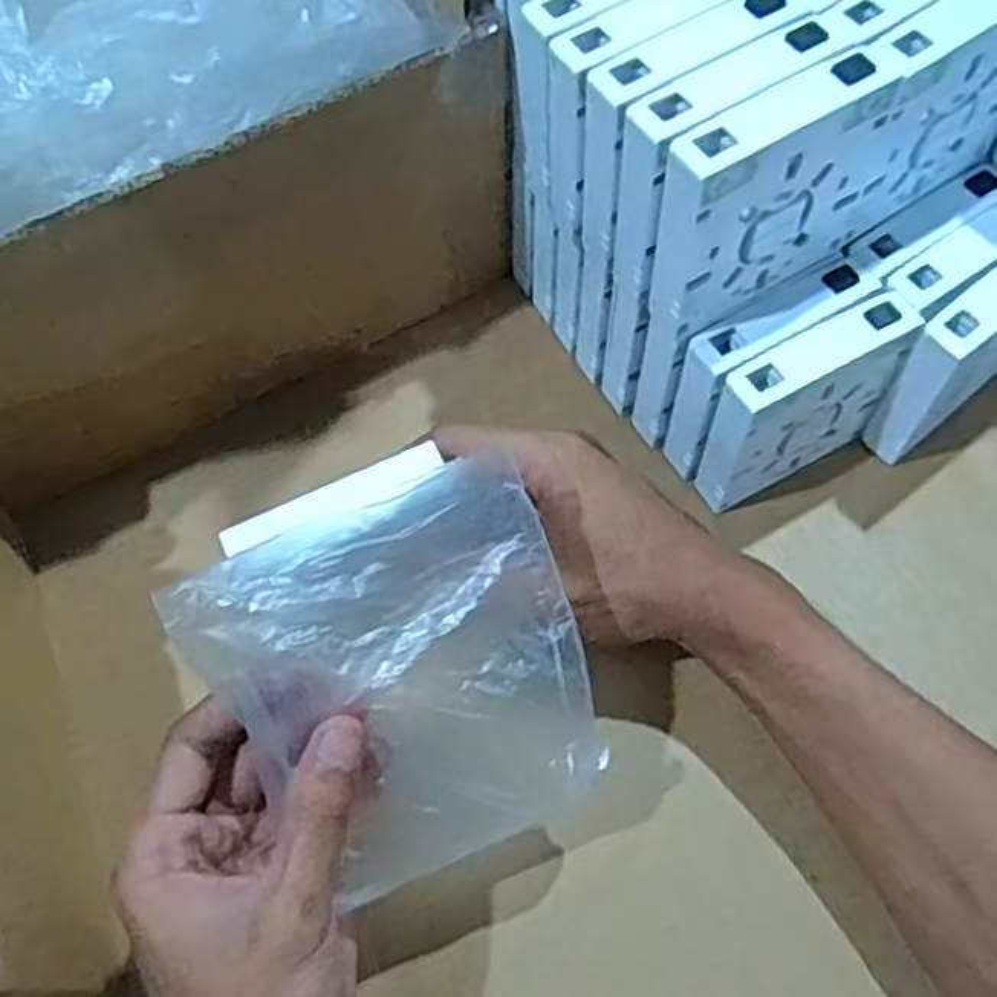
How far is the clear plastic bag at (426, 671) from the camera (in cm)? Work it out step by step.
Edges: (327, 506), (503, 841)
Physical size ≈ 12.3 cm
Size in pixels = √((503 − 327)² + (841 − 506)²) = 378 px
Focal length ≈ 970 px
Distance from the camera = focal length × physical size ÷ size in pixels = 970 × 12.3 ÷ 378 = 31.6 cm
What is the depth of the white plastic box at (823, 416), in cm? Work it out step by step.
Edges: (701, 461), (920, 330)
Physical size ≈ 11.0 cm
Size in pixels = √((920 − 701)² + (461 − 330)²) = 255 px
Distance from the camera = focal length × physical size ÷ size in pixels = 970 × 11.0 ÷ 255 = 41.8 cm
